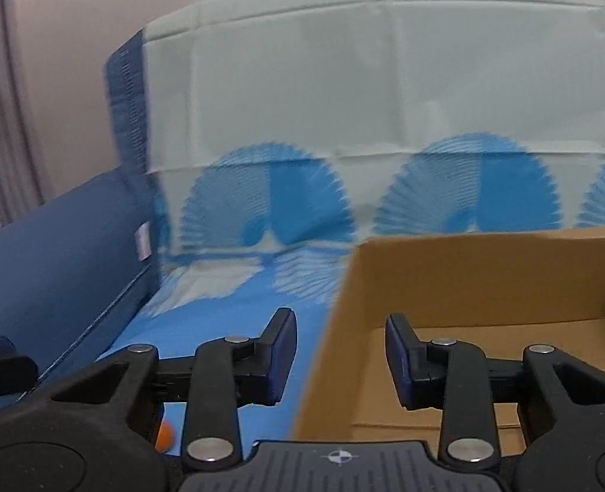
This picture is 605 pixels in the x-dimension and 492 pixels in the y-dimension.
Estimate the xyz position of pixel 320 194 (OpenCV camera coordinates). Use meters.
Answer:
(0.025, -0.074, 0.627)

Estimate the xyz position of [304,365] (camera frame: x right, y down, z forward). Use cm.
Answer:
(0.1, 12.7, 45.7)

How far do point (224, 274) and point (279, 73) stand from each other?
30.9 centimetres

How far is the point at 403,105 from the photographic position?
1.881 ft

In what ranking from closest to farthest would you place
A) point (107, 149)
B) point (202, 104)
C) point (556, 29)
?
point (556, 29)
point (202, 104)
point (107, 149)

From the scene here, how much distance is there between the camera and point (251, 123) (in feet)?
2.059

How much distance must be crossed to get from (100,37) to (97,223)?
0.501 metres

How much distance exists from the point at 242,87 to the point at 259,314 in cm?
32.7

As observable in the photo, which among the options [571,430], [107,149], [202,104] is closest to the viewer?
[571,430]

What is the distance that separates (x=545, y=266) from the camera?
1.205 feet

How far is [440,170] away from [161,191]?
427mm

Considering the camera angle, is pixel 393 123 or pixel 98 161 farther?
pixel 98 161

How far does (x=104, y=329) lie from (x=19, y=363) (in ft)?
1.285

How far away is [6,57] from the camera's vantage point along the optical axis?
2.709 feet

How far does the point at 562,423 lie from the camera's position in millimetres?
58

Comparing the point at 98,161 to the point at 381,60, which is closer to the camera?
the point at 381,60

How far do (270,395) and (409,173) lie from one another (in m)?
0.527

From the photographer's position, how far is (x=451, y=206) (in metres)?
0.588

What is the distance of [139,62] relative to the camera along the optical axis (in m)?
0.661

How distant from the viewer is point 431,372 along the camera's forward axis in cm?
9.4

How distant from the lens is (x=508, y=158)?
553mm

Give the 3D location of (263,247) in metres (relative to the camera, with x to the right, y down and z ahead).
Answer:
(-0.060, 0.002, 0.676)

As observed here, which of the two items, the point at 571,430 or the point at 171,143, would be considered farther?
the point at 171,143
